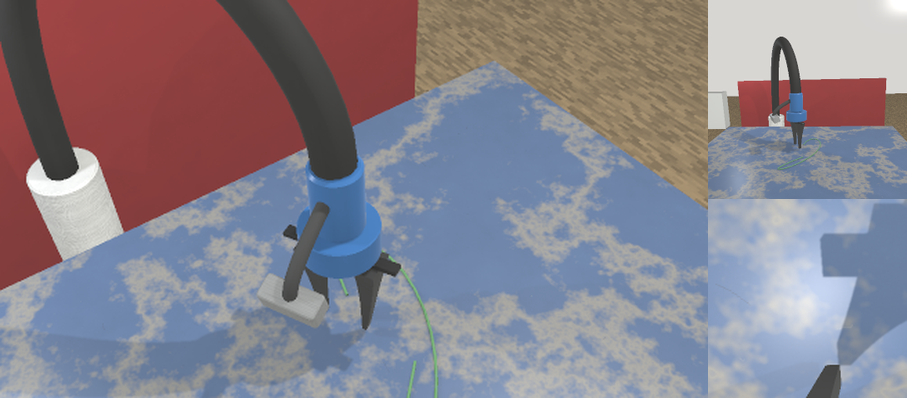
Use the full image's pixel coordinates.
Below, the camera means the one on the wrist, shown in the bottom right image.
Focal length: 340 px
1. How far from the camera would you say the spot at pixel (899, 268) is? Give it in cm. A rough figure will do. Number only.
13
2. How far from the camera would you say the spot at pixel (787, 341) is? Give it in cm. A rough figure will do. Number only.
15
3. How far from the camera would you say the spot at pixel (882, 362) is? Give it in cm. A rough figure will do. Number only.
14
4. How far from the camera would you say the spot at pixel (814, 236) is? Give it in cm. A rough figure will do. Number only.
13
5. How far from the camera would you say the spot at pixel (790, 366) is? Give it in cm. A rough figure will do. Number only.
15
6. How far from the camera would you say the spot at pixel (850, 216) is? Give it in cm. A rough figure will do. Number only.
12
